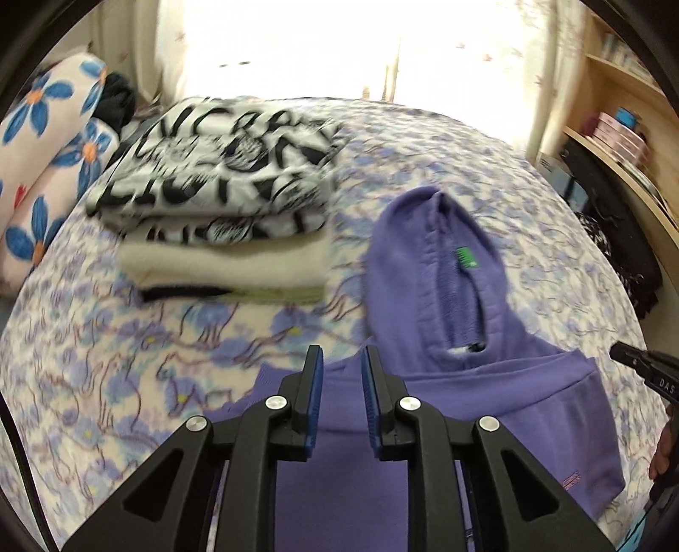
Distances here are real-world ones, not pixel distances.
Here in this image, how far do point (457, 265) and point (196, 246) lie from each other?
324 millimetres

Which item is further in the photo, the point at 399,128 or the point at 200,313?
the point at 399,128

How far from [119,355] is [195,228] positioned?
18.6 centimetres

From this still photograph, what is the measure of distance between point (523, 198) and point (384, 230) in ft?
1.565

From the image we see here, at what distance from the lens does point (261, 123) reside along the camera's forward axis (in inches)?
11.41

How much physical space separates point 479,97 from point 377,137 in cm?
78.8

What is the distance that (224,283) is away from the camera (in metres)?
0.269

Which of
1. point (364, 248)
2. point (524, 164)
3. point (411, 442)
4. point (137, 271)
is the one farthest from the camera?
point (524, 164)

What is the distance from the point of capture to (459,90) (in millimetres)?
842

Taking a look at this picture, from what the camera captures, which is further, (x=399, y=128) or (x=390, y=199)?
(x=399, y=128)

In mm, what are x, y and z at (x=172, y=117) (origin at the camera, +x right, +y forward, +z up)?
(-237, 259, 244)

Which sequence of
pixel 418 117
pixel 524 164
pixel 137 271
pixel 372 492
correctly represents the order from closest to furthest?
pixel 372 492 → pixel 137 271 → pixel 524 164 → pixel 418 117

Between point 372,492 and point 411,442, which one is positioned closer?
point 411,442

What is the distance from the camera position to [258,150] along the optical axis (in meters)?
0.260

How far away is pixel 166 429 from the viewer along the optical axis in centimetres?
19.0

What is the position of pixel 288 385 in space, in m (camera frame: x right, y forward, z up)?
(-0.017, 0.087, -0.034)

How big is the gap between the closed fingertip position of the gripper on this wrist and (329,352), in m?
0.144

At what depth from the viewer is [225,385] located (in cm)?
23.4

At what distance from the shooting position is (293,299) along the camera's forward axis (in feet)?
0.997

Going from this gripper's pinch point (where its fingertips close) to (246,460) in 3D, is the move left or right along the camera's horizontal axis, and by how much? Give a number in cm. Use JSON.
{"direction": "left", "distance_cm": 2.2}

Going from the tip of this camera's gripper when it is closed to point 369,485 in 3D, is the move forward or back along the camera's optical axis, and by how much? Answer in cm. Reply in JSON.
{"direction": "forward", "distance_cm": 4.2}

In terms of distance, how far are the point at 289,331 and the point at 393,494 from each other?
0.199 m

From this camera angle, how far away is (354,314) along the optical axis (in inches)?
11.89

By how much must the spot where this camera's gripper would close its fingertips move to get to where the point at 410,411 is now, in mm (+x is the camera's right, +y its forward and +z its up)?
(22, -60, -3)

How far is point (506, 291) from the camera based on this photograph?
312 mm

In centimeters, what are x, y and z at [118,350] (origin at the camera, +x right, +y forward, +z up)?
(-27.0, 23.1, -7.7)

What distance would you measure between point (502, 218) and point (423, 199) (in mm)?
230
